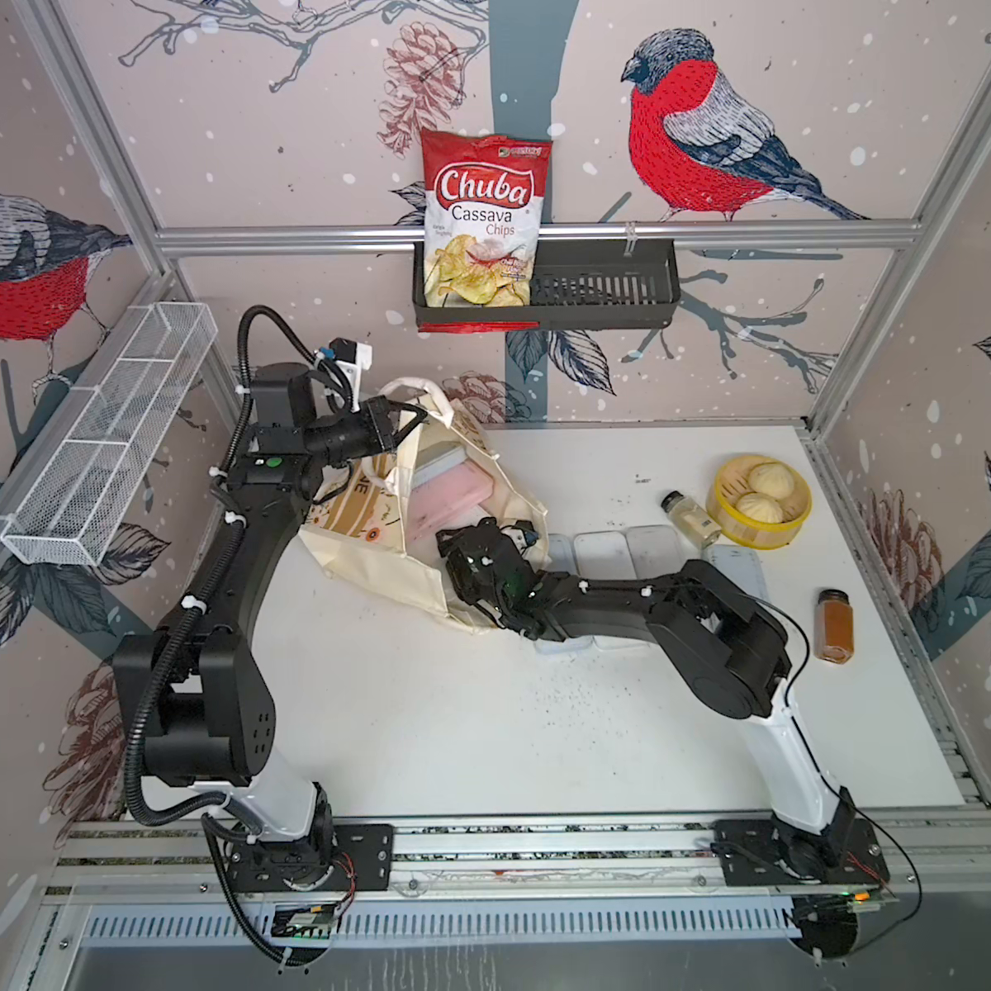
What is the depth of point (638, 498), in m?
1.117
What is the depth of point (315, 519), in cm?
94.0
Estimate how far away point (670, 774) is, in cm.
81.3
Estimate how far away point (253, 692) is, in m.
0.468
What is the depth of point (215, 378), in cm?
114.6
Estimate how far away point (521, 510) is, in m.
0.952
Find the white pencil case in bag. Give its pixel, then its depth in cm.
(462, 744), 81.2 cm
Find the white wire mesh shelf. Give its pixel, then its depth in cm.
(151, 380), 87.4 cm
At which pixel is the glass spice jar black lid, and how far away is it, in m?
(689, 518), 1.041 m
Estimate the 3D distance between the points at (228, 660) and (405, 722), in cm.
47.8
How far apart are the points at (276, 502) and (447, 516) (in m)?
0.417
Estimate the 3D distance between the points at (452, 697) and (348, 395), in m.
0.464
